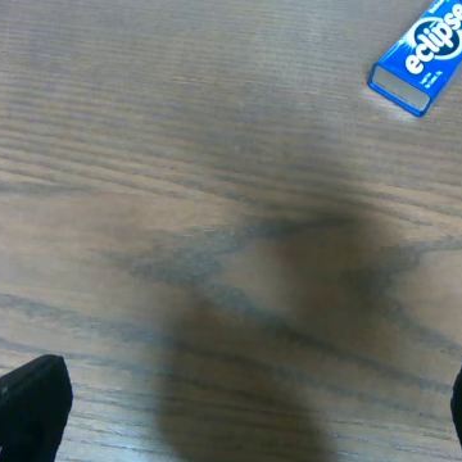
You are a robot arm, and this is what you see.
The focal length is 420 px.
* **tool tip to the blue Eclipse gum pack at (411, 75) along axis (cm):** 17.1
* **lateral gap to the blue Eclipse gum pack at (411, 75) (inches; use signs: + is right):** 3.3
